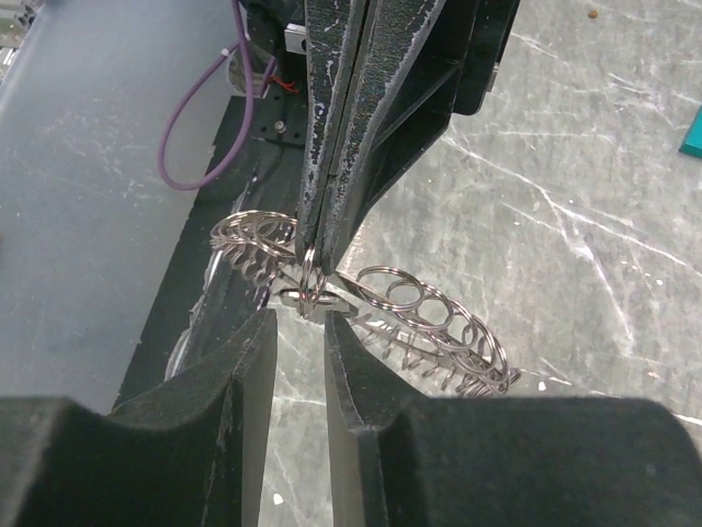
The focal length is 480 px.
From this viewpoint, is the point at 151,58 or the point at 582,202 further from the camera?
the point at 151,58

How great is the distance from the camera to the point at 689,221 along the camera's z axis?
0.415m

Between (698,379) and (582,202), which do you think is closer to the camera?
(698,379)

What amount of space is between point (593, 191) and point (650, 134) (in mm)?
73

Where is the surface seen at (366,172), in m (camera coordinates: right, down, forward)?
(0.004, -0.026, 0.138)

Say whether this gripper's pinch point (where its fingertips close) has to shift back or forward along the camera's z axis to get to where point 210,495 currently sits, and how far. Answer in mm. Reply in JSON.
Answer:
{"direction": "back", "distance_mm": 86}

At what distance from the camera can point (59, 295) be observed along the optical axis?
0.515 meters

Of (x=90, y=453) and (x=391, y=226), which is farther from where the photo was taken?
(x=391, y=226)

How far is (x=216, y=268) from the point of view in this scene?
0.483 metres

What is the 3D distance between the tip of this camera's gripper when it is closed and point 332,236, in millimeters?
31

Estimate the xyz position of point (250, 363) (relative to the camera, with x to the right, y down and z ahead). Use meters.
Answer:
(-0.021, 0.021, 0.097)

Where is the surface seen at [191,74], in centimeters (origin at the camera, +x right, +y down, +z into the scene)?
(-19.6, -23.1, 56.6)

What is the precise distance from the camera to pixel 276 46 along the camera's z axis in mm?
442

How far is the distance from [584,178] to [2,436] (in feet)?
1.578

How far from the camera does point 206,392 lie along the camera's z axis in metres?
0.081

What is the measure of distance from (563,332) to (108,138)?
0.544m

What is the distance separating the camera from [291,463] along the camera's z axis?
16.57 inches

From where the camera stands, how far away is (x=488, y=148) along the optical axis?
468 millimetres

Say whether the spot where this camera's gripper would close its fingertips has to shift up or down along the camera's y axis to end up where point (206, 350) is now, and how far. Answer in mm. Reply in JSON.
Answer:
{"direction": "down", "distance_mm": 68}

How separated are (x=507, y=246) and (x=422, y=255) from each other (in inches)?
2.94

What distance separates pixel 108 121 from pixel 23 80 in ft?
0.595

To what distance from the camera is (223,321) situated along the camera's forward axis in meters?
0.468

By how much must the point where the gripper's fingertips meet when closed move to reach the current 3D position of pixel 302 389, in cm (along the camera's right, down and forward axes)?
(-2.9, 9.8, 28.9)

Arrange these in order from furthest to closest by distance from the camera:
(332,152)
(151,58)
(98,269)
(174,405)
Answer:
(151,58)
(98,269)
(332,152)
(174,405)

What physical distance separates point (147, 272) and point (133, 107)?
0.731 ft

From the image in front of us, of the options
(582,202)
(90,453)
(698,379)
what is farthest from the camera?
(582,202)

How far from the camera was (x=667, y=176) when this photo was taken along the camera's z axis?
1.408 ft
